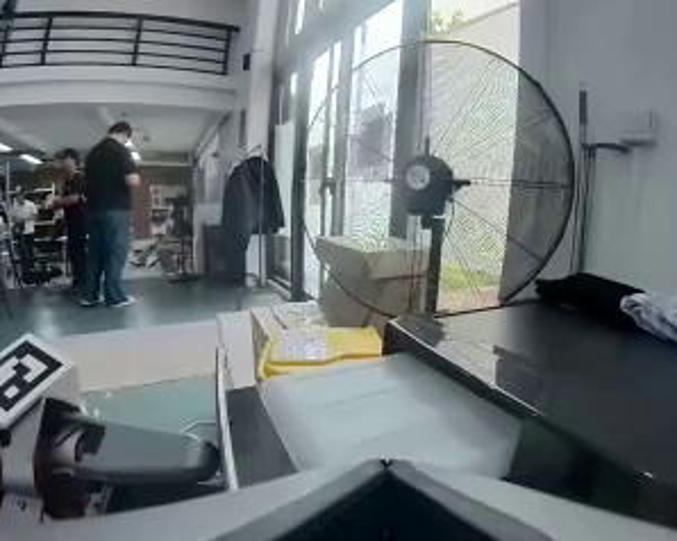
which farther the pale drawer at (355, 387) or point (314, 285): point (314, 285)
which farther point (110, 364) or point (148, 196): point (148, 196)
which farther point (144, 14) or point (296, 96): point (144, 14)
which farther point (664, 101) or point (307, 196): point (307, 196)
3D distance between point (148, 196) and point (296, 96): 3.41 metres
